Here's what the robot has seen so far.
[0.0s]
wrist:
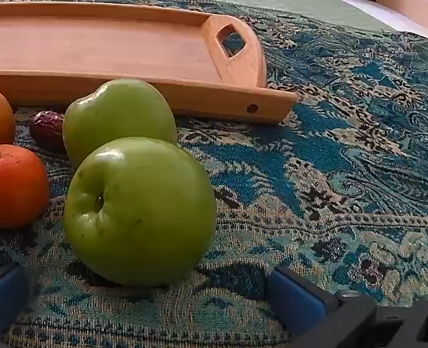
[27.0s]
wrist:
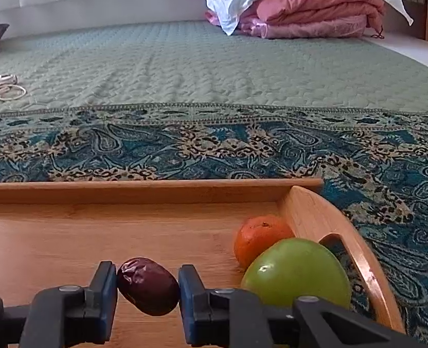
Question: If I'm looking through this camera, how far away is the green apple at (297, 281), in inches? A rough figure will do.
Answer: 7

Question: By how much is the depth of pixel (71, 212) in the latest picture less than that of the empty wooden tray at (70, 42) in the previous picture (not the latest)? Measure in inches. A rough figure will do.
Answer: 2

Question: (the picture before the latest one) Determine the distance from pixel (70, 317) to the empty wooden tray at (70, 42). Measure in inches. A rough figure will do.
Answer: 12

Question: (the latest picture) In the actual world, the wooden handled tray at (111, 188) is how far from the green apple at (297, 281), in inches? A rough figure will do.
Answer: 7

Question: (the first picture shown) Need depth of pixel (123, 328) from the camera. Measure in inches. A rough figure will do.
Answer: 5

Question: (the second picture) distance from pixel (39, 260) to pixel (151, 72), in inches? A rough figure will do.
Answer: 23

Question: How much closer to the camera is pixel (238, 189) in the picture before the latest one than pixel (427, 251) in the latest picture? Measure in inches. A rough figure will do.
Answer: 3

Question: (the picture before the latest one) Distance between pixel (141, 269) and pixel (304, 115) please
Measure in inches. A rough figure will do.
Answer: 8

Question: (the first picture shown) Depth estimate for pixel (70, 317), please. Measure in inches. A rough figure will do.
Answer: 5

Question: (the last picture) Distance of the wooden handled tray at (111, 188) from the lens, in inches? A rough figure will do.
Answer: 12

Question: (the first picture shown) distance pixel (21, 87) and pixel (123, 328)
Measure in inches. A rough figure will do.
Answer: 7

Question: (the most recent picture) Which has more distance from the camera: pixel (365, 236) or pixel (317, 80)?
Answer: pixel (317, 80)

